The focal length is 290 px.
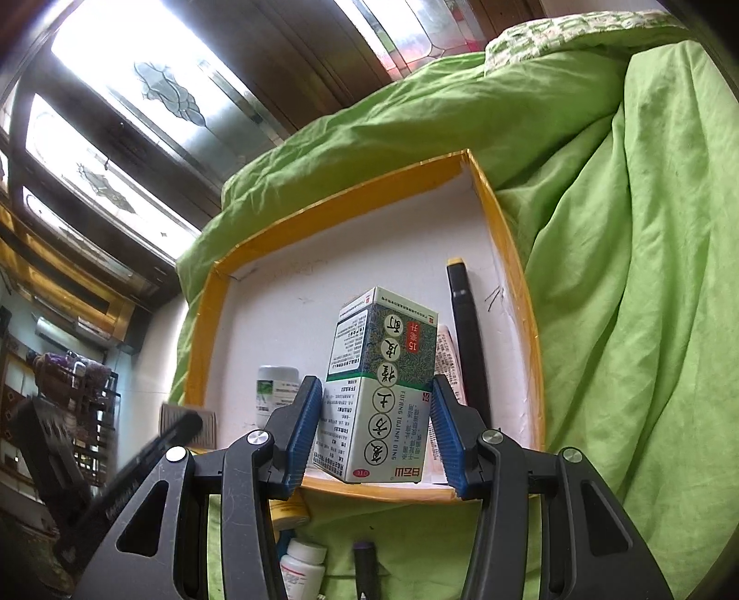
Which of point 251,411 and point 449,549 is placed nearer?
point 449,549

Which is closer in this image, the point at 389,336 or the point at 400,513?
the point at 389,336

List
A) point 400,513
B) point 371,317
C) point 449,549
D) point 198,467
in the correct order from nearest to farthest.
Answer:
point 198,467, point 371,317, point 449,549, point 400,513

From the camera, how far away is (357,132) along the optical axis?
240 mm

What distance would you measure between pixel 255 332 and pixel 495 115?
1.024ft

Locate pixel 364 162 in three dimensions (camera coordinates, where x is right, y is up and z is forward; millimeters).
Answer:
(-8, 147, 250)

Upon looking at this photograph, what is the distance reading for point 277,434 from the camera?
78 millimetres

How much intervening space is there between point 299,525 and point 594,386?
23.1 cm

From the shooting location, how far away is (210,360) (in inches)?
11.26

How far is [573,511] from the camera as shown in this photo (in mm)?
43

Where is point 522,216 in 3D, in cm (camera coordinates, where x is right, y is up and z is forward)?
(10.5, 6.7, 17.2)

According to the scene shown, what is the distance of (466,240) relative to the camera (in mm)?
200

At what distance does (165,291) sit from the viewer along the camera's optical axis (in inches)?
70.96

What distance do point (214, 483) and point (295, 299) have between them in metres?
0.22

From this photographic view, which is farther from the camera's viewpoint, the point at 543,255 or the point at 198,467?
the point at 543,255

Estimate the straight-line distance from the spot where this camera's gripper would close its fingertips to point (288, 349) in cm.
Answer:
14.3

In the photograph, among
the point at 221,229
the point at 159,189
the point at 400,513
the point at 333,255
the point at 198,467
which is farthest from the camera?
the point at 159,189

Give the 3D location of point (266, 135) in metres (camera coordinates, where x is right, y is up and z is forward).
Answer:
(-0.400, 0.670, 0.873)

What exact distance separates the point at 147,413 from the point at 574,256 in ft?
7.58

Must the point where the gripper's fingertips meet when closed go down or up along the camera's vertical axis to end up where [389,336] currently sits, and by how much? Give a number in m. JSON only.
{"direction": "up", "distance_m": 0.028}

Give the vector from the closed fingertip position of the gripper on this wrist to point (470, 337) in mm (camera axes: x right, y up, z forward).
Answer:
(57, 22, 32)

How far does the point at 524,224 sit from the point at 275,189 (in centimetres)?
27.1

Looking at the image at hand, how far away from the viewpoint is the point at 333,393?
0.344ft

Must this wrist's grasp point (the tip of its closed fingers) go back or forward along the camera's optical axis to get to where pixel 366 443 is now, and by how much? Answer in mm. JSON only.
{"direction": "back", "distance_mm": 41}

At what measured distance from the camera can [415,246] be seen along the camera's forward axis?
8.71 inches

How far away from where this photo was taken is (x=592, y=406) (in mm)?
117

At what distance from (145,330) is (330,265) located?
273.5 cm
